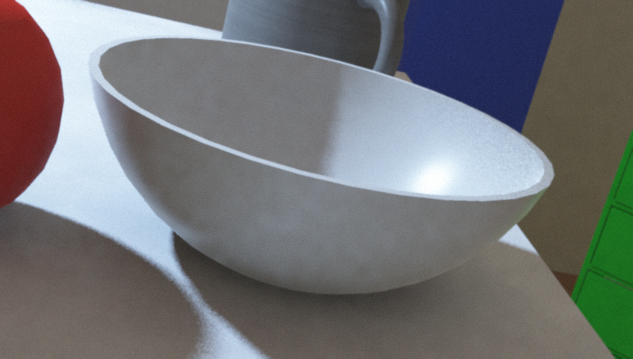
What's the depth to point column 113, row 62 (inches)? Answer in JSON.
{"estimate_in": 11.5}

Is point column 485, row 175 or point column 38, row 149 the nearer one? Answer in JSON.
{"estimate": "point column 38, row 149"}

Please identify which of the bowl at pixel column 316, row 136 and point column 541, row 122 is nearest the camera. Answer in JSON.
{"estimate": "bowl at pixel column 316, row 136"}

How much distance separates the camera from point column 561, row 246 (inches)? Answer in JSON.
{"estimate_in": 117.9}

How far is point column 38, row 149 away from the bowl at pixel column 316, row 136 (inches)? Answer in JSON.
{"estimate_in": 5.0}

